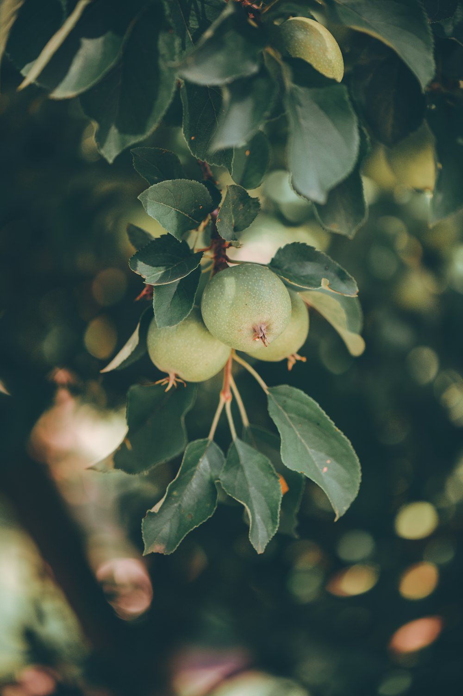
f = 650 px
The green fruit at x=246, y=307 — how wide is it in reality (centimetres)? 4.4
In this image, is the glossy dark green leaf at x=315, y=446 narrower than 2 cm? No
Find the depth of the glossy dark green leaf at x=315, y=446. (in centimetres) 34.4
